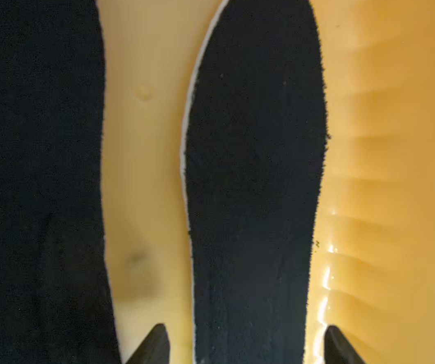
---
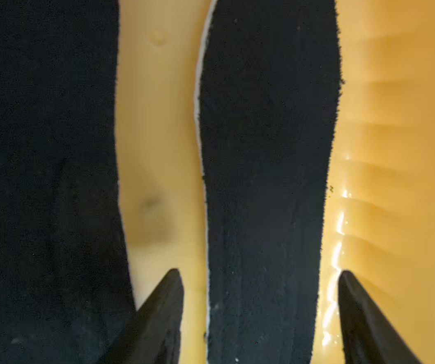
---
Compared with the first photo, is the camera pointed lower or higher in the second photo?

Lower

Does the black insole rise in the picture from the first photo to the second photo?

Yes

